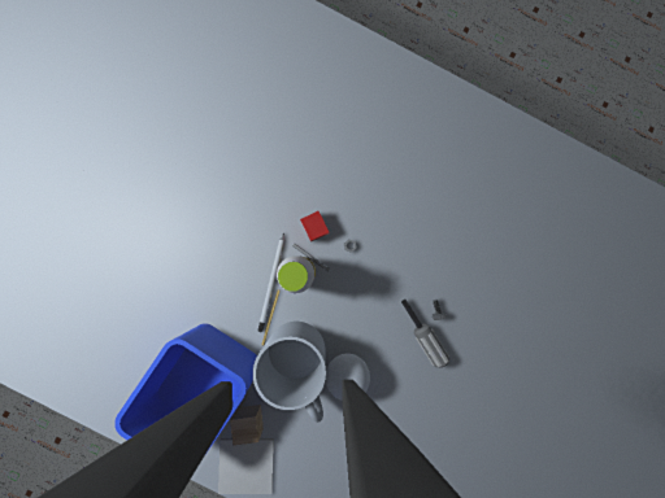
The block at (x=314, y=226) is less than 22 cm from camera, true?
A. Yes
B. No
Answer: B
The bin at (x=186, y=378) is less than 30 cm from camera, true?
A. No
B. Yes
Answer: A
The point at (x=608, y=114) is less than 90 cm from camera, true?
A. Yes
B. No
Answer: B
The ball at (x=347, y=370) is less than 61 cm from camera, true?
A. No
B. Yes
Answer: B
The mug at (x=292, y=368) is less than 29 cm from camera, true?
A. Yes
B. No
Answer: B
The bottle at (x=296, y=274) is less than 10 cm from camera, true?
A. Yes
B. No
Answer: B
